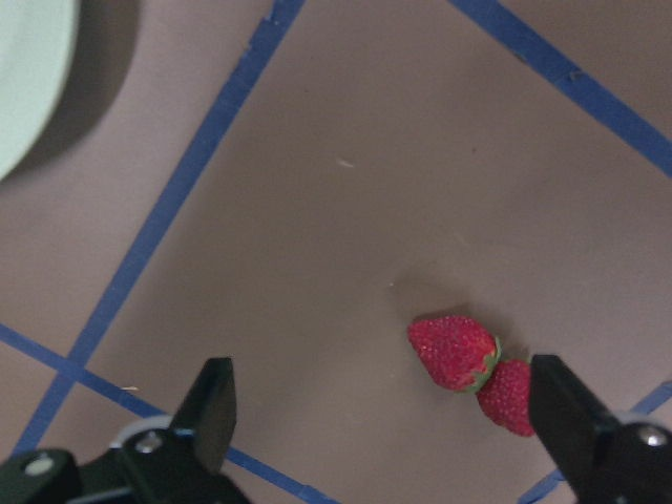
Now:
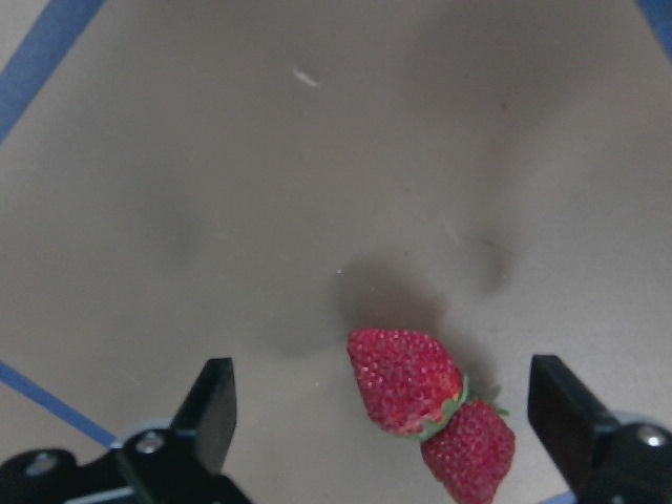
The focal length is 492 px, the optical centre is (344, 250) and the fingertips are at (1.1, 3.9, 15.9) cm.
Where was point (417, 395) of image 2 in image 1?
[464, 355]
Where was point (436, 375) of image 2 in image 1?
[474, 338]
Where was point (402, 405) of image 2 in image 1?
[455, 364]
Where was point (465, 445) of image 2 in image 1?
[509, 389]
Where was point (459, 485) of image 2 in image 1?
[511, 417]
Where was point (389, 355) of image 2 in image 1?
[438, 333]
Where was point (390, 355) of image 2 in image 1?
[439, 333]
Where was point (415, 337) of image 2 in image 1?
[454, 319]
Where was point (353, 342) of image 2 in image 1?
[411, 332]
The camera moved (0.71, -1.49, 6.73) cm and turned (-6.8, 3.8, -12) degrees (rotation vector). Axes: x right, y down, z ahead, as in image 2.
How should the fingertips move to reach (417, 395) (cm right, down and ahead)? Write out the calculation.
In image 1: (464, 355)
Lens distortion: small
Without the rotation = (464, 355) rotated by (6.8, -3.8, 12) degrees = (411, 313)
Parallax in y = 313 - 395 = -82 px
Pixels from centre = 313 - 250 = 63 px
Depth = (focal length * move down - pixels from centre * move ahead) / parallax = (492 * (-1.49) - 63 * 6.73) / (-82) = (-733.08 - 423.99) / (-82) = -1157.07 / (-82) = 14.1 cm
Right of the camera = (x - centre x) * depth / focal length = (417 - 344) * 14.1 / 492 = 2.1 cm
Down from the camera = (y - centre y) * depth / focal length = (395 - 250) * 14.1 / 492 = 4.2 cm
From the fingertips = (right, down, depth) - fingertips = (2.1, 4.2, 14.1) - (1.1, 3.9, 15.9) = (1.0, 0.3, -1.8) cm
If I closed now, would that point be between the fingertips? yes
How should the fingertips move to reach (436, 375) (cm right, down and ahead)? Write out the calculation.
In image 1: (474, 338)
Lens distortion: small
Without the rotation = (474, 338) rotated by (6.8, -3.8, 12) degrees = (424, 299)
Parallax in y = 299 - 375 = -76 px
Pixels from centre = 299 - 250 = 49 px
Depth = (focal length * move down - pixels from centre * move ahead) / parallax = (492 * (-1.49) - 49 * 6.73) / (-76) = (-733.08 - 329.77) / (-76) = -1062.85 / (-76) = 14.0 cm
Right of the camera = (x - centre x) * depth / focal length = (436 - 344) * 14.0 / 492 = 2.6 cm
Down from the camera = (y - centre y) * depth / focal length = (375 - 250) * 14.0 / 492 = 3.6 cm
From the fingertips = (right, down, depth) - fingertips = (2.6, 3.6, 14.0) - (1.1, 3.9, 15.9) = (1.5, -0.3, -1.9) cm
If I closed now, would that point be between the fingertips? yes
